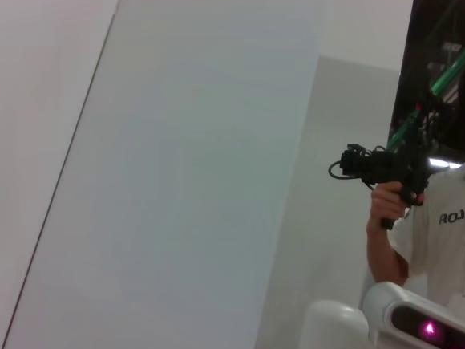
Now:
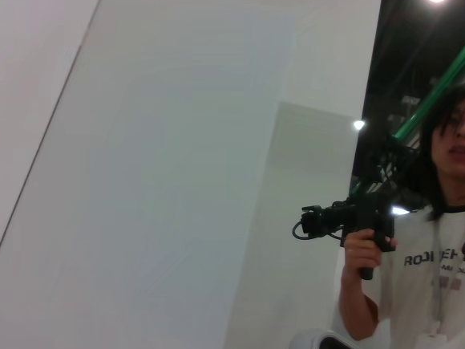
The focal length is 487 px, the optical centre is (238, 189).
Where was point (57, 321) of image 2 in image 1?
[104, 290]
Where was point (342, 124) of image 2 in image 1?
[381, 77]
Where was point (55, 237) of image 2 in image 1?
[98, 209]
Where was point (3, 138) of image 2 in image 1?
[44, 116]
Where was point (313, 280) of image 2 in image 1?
[349, 240]
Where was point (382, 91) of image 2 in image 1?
[421, 38]
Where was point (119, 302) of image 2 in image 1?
[161, 272]
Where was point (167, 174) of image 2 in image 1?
[203, 145]
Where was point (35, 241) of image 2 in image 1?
[79, 214]
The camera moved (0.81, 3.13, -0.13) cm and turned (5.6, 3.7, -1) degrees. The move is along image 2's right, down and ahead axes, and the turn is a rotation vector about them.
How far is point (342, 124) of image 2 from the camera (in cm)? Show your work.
Match in image 1: (381, 77)
Lens distortion: small
Without the rotation = (381, 77) rotated by (-5.6, -3.7, 1) degrees = (347, 130)
Disparity in y = 130 - 124 = 6 px, too small to triangulate
Depth by eye ≈ 198.2 cm
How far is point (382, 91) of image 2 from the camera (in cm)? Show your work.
Match in image 1: (421, 38)
Lens distortion: small
Without the rotation = (421, 38) rotated by (-5.6, -3.7, 1) degrees = (384, 94)
Disparity in y = 94 - 91 = 3 px, too small to triangulate
Depth by eye ≈ 391.2 cm
